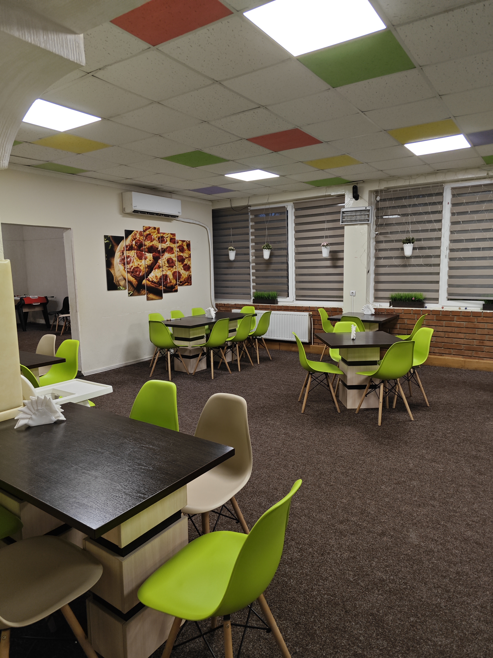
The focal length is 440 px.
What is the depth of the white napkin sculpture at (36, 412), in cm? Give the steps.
Endpoints: (14, 417), (62, 410)
Real span ≈ 24.4 cm
Apparent span = sqrt((62 - 14)^2 + (417 - 410)^2) = 49 px
Depth = focal length * real span / apparent span = 440 * 24.4 / 49 = 219.1 cm
